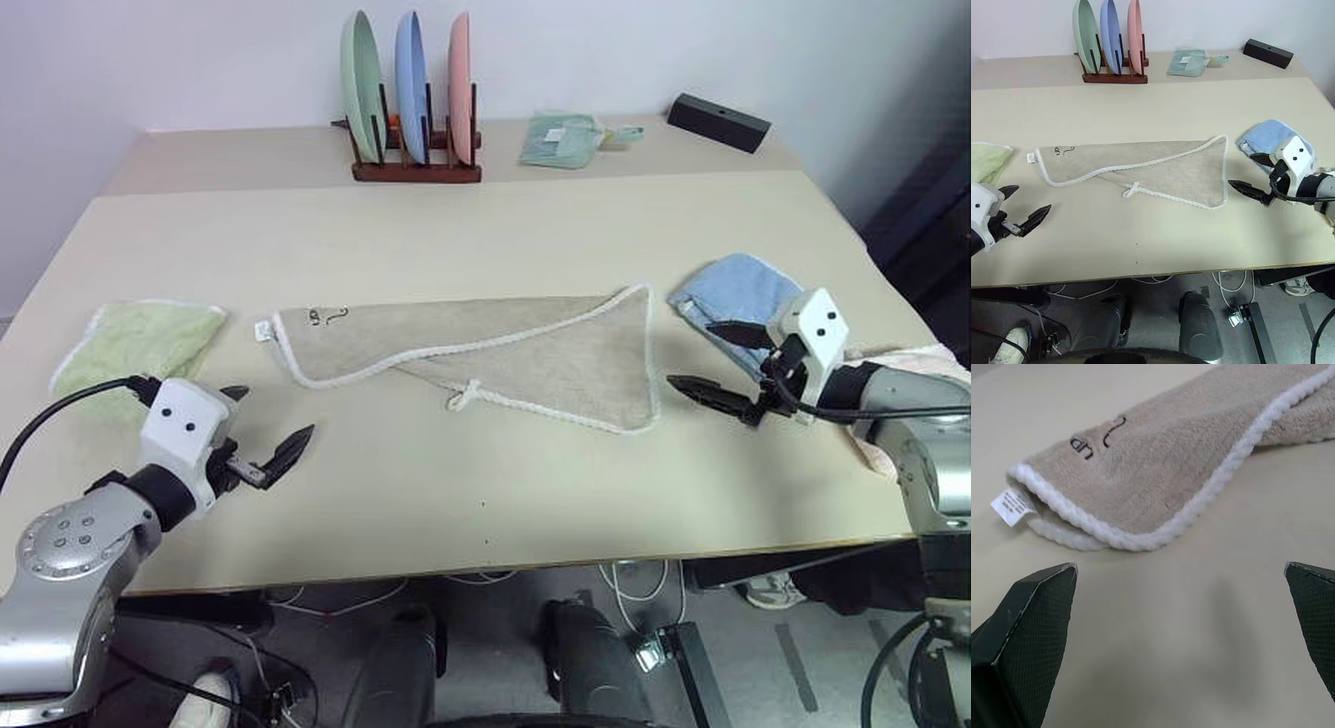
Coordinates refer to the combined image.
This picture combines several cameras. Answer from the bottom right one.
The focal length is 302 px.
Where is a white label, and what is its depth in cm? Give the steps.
Location: (1013, 504)
Endpoints: (1001, 518), (1028, 496)
Apparent size = sqrt((1028 - 1001)^2 + (518 - 496)^2) = 35 px
Real size: about 2.2 cm
Distance = focal length * real size / apparent size = 302 * 2.2 / 35 = 19.0 cm
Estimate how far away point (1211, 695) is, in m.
0.118
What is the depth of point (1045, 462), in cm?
19.1
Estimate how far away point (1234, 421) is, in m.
0.186
